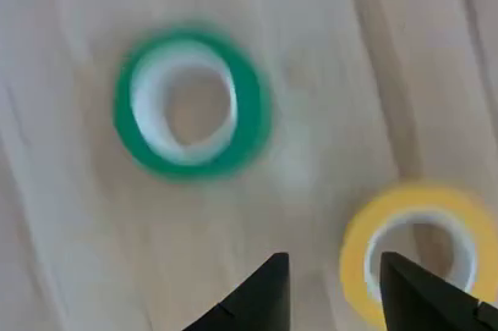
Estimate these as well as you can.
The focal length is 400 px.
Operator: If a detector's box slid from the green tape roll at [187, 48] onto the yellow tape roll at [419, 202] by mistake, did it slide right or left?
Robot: right
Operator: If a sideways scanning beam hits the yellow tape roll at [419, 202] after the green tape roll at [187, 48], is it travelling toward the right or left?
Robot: right
